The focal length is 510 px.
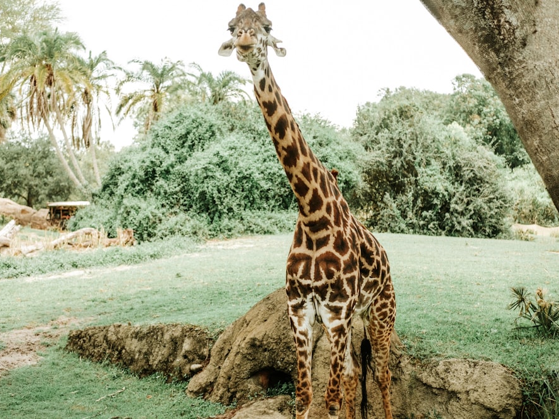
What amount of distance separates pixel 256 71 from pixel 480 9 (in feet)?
5.11

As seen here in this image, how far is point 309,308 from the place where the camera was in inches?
149

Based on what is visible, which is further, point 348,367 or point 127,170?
point 127,170

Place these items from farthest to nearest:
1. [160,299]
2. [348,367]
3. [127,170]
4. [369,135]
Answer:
[369,135], [127,170], [160,299], [348,367]

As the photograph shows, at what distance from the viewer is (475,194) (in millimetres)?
20423

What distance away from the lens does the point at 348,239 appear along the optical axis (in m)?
3.86

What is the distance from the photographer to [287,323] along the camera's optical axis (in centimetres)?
530

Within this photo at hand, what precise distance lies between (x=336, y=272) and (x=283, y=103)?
1.28 meters

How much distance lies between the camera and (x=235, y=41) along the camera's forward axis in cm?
323

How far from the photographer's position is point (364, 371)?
4756mm

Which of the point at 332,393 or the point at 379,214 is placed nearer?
the point at 332,393

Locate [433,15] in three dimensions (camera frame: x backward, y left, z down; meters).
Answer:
(-3.85, -1.16, -1.46)

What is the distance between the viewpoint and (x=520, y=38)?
3.29 meters

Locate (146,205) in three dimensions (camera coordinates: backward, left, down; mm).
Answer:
(-18025, 4694, -155)

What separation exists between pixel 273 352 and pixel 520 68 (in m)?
3.48

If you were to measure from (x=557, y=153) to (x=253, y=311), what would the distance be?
349 centimetres

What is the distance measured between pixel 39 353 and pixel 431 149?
17.7 metres

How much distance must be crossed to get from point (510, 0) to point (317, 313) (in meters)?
2.50

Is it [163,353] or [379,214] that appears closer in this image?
[163,353]

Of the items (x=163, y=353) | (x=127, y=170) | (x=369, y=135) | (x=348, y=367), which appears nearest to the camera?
(x=348, y=367)

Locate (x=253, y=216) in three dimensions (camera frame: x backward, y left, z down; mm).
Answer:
(-18540, 937, 251)

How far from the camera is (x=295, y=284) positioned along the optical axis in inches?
148

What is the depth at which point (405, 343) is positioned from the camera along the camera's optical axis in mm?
5284
